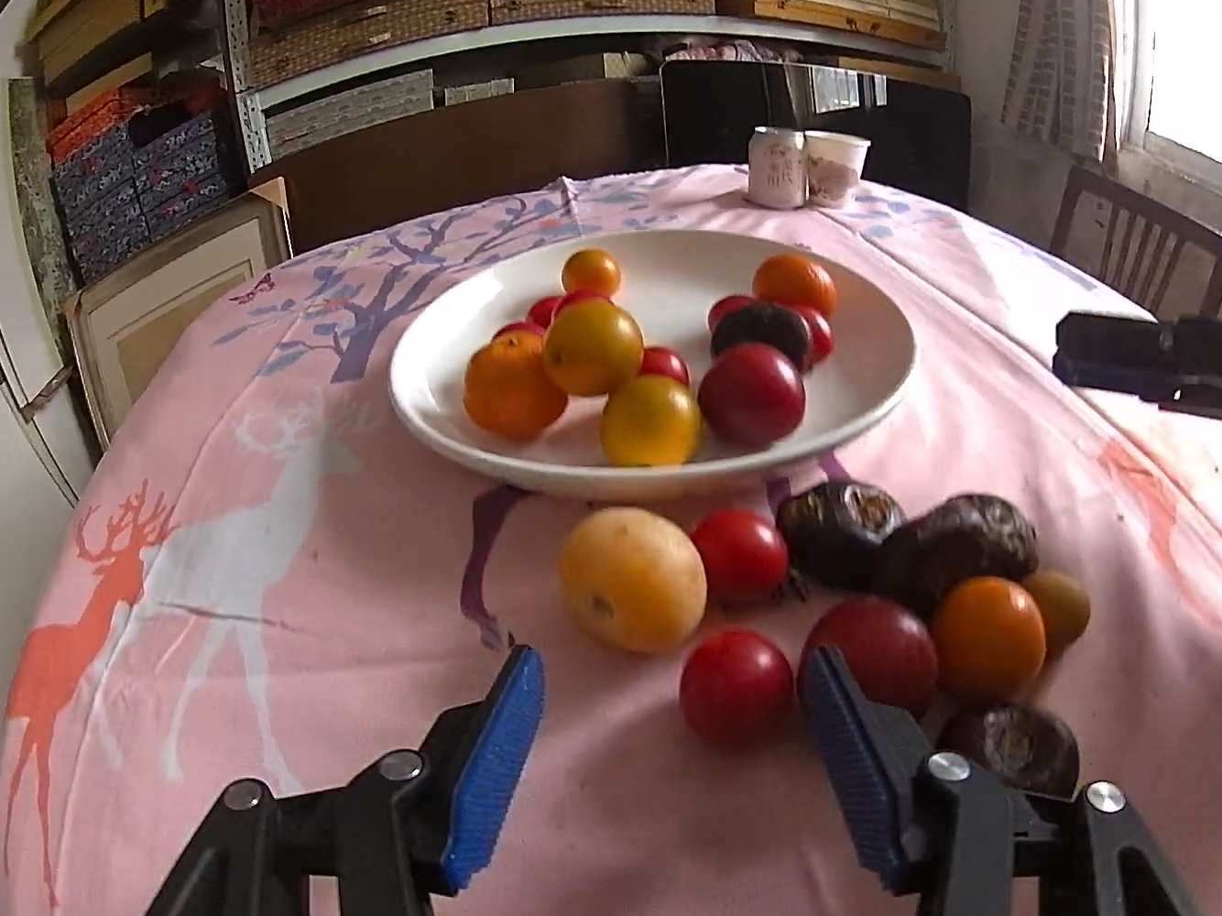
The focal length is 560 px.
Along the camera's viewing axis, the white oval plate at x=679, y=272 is 34.4 centimetres out.
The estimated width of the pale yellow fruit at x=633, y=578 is 4.0 centimetres.
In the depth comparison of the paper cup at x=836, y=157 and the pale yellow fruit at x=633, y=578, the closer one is the pale yellow fruit.
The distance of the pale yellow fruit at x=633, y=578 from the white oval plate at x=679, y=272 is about 26.5 centimetres.
